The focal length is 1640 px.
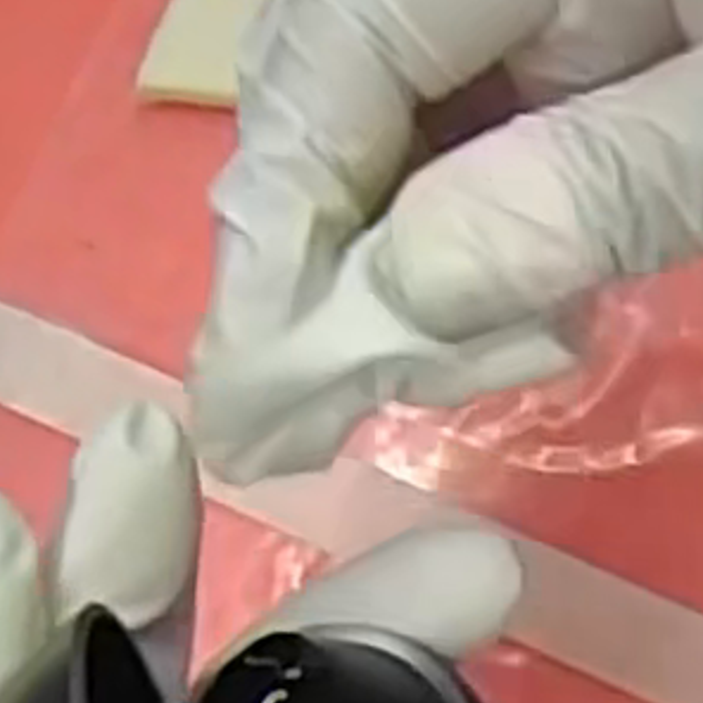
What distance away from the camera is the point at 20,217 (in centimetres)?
35.4

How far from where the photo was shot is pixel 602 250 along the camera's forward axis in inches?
6.76

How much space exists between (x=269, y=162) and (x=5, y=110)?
0.21m

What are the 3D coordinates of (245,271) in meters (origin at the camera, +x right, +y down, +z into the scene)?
(-0.011, -0.008, 0.172)

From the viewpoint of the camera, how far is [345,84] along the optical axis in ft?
0.56

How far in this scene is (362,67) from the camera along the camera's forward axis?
17.2 cm

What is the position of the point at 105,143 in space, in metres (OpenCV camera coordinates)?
(-0.053, -0.045, 0.362)

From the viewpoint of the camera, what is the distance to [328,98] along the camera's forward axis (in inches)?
6.74

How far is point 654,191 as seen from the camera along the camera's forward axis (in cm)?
16.8

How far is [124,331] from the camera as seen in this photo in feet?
1.12

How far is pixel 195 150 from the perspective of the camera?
356mm

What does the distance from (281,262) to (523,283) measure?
0.084 feet

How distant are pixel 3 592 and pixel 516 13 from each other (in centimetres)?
8.3

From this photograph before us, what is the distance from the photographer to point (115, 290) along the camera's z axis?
1.135 feet

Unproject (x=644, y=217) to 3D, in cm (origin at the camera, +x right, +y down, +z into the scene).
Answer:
(3.1, -1.4, 16.9)

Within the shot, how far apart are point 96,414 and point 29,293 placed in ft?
0.10
